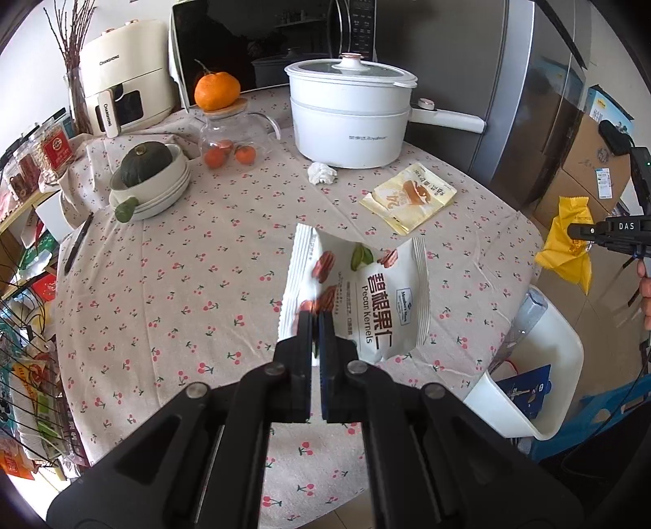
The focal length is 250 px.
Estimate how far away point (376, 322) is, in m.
0.133
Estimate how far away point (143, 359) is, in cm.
21.5
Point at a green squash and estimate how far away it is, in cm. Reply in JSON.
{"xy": [146, 162], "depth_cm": 32.0}
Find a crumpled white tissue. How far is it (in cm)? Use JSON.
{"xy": [322, 174], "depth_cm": 39.1}
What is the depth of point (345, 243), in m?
0.134
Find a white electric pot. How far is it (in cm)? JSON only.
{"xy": [350, 118], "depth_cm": 33.8}
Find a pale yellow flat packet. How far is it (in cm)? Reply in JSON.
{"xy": [409, 195], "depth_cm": 37.3}
